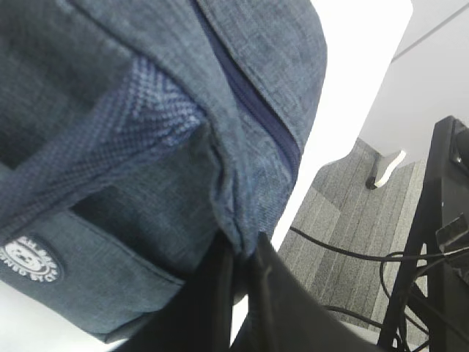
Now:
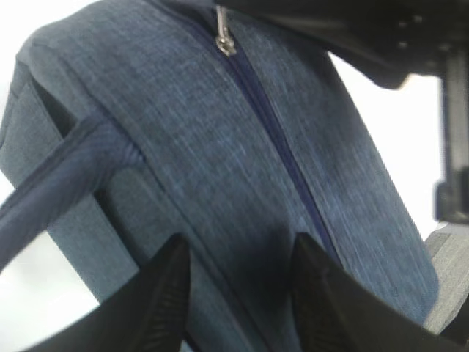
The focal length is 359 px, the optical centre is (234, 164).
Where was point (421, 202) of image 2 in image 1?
[344, 89]
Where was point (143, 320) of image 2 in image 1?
on the gripper
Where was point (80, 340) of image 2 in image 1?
on the gripper
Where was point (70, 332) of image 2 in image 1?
on the gripper
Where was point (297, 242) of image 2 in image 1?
on the gripper
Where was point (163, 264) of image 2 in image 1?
on the gripper
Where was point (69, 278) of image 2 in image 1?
out of view
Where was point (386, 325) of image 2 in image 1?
on the gripper
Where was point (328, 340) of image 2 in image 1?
on the gripper
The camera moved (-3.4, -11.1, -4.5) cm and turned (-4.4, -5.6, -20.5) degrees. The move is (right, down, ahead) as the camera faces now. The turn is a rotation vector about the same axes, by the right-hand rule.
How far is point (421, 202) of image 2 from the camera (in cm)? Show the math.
Match in image 1: (344, 89)
Lens distortion: small
Corrected for the turn = (344, 89) rotated by (4.4, 5.6, 20.5) degrees = (411, 109)
Disparity in y = 109 - 202 = -93 px
Pixels from centre = 109 - 164 = -55 px
Depth = (focal length * move down - pixels from centre * move ahead) / disparity = (359 * (-11.1) - (-55) * (-4.5)) / (-93) = (-3984.9 - 247.5) / (-93) = -4232.4 / (-93) = 45.5 cm
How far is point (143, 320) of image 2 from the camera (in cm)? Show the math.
Match in image 1: it moves with the camera, so can't triangulate
Depth by eye ~ 7.2 cm
